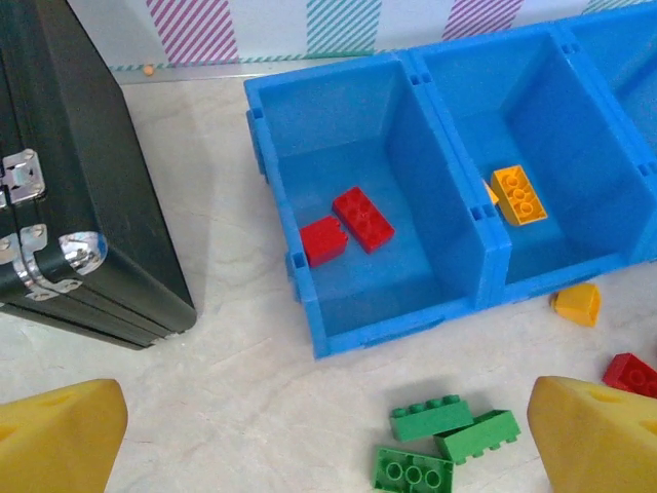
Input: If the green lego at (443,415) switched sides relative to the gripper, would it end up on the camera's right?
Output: no
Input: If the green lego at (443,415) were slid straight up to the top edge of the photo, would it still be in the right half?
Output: yes
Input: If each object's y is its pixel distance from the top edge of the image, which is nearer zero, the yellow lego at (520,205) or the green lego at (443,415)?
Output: the yellow lego
